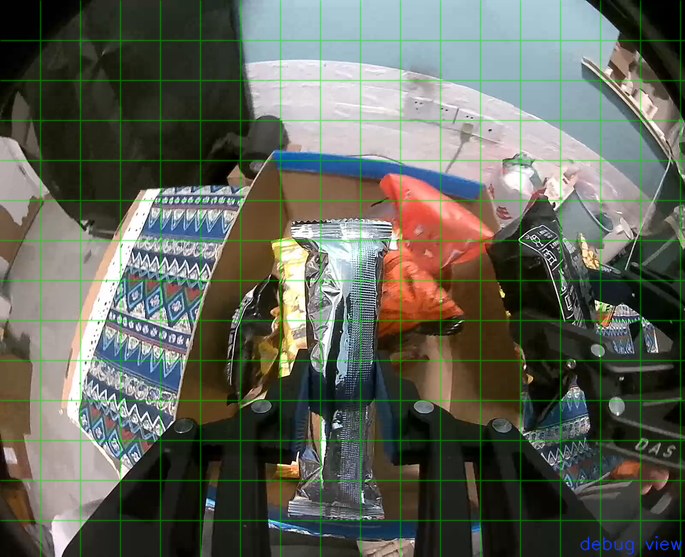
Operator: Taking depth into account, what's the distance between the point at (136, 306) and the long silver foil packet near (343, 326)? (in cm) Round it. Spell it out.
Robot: thirty-two centimetres
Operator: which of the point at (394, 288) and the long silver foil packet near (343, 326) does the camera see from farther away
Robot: the point at (394, 288)
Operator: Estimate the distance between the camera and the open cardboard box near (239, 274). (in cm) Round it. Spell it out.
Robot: twenty-two centimetres
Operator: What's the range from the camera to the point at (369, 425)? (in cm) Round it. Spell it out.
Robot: ten centimetres
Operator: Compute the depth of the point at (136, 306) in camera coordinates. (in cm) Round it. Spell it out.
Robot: twenty-seven centimetres
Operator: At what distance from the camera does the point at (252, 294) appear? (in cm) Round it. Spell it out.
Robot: twenty centimetres
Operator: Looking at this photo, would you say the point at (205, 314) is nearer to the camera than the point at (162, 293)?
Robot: yes
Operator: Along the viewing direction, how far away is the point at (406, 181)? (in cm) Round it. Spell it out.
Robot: nineteen centimetres
